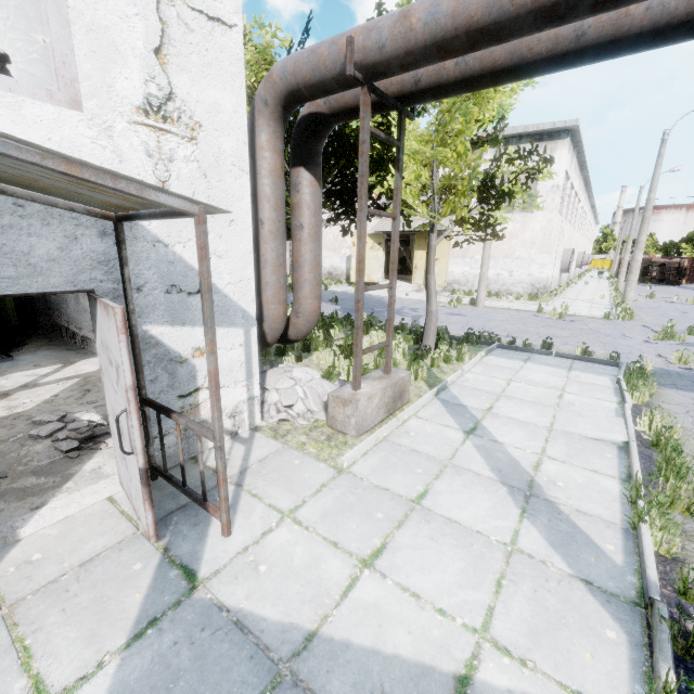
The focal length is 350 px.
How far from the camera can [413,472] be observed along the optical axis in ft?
14.6

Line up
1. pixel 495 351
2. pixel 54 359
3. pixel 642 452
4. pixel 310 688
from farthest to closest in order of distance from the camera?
1. pixel 495 351
2. pixel 54 359
3. pixel 642 452
4. pixel 310 688

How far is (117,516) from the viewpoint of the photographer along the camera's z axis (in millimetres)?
3615

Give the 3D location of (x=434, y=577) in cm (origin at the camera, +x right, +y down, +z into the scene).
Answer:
(76, 200, 302)

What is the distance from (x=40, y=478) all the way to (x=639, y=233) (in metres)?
25.4

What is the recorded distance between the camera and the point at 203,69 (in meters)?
3.95

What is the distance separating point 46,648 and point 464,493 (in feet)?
12.7

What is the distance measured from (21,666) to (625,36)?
738 centimetres

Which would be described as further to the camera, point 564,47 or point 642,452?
point 642,452

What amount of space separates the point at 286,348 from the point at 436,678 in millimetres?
7866

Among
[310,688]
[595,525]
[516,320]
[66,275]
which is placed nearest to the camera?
[310,688]

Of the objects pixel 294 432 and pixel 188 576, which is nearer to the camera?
pixel 188 576

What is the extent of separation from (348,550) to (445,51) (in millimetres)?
5237

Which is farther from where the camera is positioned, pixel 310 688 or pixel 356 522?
pixel 356 522

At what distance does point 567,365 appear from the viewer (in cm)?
899

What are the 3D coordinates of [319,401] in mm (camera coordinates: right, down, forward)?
(-498, 987, 6254)

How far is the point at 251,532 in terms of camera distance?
345 cm

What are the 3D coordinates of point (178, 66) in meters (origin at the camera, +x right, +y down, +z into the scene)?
(-1.81, -3.01, 3.73)

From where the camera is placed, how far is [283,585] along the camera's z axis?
2.92 meters

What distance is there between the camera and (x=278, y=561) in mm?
3139

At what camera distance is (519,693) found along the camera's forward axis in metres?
2.23

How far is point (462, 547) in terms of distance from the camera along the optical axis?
3.34 meters

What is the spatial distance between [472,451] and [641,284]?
46397mm
